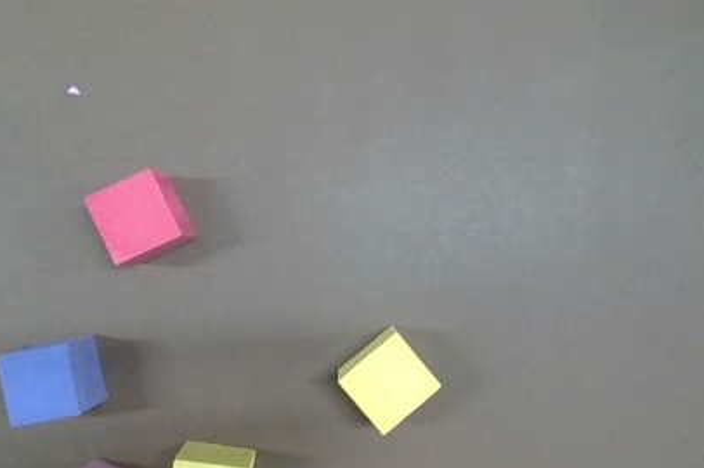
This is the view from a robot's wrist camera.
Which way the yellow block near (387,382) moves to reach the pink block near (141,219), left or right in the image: left.
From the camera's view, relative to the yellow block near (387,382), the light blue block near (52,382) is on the left.
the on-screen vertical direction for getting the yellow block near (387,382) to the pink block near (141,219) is up
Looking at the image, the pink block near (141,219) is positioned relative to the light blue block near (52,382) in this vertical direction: up.
